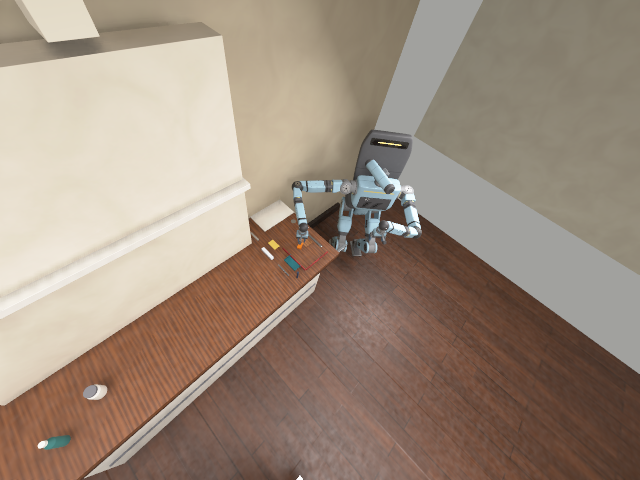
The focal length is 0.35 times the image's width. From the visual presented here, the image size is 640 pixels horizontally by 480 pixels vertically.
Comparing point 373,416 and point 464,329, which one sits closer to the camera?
point 373,416

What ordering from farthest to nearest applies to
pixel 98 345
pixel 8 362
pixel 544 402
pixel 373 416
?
1. pixel 544 402
2. pixel 373 416
3. pixel 98 345
4. pixel 8 362

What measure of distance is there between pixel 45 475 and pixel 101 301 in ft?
2.748

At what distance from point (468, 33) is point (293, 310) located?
4709 mm

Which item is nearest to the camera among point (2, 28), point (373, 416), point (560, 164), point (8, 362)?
point (2, 28)

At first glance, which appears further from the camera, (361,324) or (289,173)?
(361,324)

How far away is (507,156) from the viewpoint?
416.4 cm

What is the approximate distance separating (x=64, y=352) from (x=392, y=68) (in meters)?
3.241

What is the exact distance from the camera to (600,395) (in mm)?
2684

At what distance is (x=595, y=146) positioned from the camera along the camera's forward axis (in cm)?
340.1

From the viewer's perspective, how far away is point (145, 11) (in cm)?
90.0

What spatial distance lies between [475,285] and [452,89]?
10.865 feet

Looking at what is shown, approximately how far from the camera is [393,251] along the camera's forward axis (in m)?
3.355

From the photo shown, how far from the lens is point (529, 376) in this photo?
105.67 inches

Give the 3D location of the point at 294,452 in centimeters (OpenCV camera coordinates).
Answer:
(-21.2, 176.5, 204.3)

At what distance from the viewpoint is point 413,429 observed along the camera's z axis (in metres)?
2.256

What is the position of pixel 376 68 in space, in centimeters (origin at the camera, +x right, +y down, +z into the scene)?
(49.5, -150.2, 215.4)

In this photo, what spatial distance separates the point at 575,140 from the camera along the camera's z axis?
350.4 cm

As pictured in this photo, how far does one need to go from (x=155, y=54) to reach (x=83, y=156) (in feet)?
1.407

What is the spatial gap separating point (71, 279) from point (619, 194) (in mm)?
5902

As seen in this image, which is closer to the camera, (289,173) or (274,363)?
(289,173)

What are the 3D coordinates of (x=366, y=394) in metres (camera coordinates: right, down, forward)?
(0.445, 1.480, 2.356)

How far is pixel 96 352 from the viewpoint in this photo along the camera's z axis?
1.501 metres
